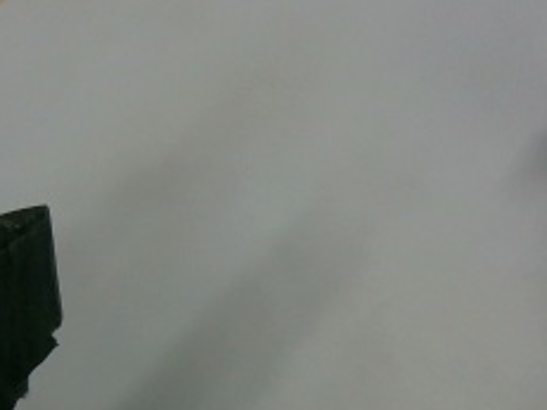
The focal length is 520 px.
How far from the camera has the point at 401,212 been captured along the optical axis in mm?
285

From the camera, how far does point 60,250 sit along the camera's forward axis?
0.244 m

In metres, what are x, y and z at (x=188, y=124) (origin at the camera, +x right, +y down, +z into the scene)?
(-0.048, -0.045, 0.289)

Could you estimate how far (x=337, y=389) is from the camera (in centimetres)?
23.5

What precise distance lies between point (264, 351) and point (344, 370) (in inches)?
1.52

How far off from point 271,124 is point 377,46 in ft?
0.332

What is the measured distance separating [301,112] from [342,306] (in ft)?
0.389

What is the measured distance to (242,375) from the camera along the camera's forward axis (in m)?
0.231

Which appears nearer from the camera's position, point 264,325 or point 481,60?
point 264,325

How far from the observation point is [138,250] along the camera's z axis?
0.823 feet

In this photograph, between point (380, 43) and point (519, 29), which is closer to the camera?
point (380, 43)

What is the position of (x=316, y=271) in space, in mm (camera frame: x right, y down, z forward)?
(21, 34, 261)

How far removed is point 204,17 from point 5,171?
156mm

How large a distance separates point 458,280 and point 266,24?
0.198 metres

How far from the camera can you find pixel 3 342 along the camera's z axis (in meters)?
0.071

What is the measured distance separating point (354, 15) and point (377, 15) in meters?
0.017

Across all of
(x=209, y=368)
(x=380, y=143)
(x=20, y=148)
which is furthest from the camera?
(x=380, y=143)

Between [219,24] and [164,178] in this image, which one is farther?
[219,24]

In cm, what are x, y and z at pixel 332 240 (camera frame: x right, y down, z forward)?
(3.1, 1.9, 27.0)

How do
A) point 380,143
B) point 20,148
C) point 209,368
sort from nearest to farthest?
1. point 209,368
2. point 20,148
3. point 380,143

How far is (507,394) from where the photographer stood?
0.247m

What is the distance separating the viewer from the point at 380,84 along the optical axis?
1.073ft

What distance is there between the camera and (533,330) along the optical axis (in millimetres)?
265
